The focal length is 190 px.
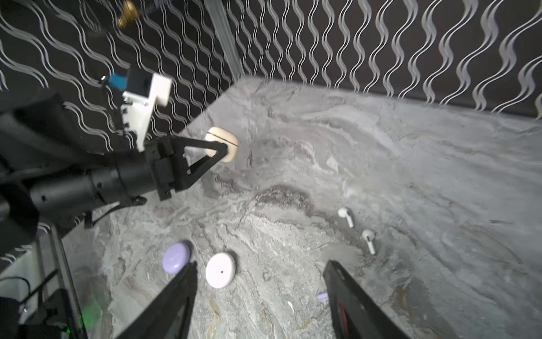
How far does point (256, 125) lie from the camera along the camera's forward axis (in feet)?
1.731

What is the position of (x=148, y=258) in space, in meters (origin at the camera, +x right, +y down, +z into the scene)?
(-0.220, 0.172, 0.370)

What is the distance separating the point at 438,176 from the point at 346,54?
1.126ft

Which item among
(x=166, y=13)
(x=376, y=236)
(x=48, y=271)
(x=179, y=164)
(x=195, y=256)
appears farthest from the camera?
(x=166, y=13)

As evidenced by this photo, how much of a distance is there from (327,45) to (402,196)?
403 mm

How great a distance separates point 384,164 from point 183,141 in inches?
13.87

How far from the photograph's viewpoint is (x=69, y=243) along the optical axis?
45.1 cm

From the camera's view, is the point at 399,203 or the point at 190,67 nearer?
the point at 399,203

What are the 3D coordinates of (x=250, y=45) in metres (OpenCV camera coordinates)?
(-0.036, -0.393, 0.663)

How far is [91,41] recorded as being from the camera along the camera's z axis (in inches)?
17.27

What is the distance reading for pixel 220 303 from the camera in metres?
0.292

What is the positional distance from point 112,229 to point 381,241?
1.812ft

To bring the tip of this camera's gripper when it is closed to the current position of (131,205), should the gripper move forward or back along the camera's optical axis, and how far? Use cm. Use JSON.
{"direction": "forward", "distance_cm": 13.7}

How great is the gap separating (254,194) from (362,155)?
23.1 cm

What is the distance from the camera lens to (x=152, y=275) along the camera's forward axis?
347mm

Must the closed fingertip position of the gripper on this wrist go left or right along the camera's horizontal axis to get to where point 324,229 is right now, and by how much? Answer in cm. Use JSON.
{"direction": "right", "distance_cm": 10.7}

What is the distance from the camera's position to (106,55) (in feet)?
1.533

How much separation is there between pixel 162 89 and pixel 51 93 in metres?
0.096

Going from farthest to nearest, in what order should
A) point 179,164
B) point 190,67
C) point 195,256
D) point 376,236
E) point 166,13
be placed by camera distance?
1. point 190,67
2. point 166,13
3. point 195,256
4. point 376,236
5. point 179,164

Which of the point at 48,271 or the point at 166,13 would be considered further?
the point at 166,13

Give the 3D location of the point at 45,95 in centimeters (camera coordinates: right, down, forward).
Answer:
(-18.7, -5.6, 16.3)

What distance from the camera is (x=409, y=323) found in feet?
0.742

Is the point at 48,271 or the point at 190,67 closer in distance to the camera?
the point at 48,271

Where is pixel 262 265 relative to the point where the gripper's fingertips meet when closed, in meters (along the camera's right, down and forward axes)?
(0.003, 0.103, 0.214)

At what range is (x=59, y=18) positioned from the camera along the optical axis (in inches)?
15.43

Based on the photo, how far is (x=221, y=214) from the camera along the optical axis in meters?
0.387

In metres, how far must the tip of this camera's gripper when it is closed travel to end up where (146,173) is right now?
0.192
